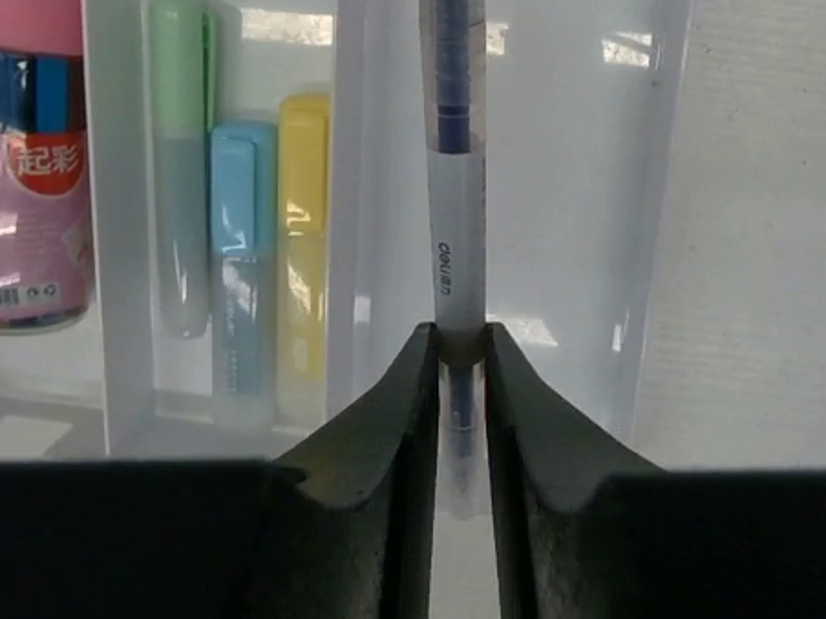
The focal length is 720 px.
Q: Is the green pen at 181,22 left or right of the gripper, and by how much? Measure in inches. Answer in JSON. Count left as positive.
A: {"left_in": 3.6}
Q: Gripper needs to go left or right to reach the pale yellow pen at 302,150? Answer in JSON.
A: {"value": "left"}
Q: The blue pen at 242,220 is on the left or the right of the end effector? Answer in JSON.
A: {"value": "left"}
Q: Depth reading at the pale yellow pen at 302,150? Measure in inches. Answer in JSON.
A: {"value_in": 9.3}
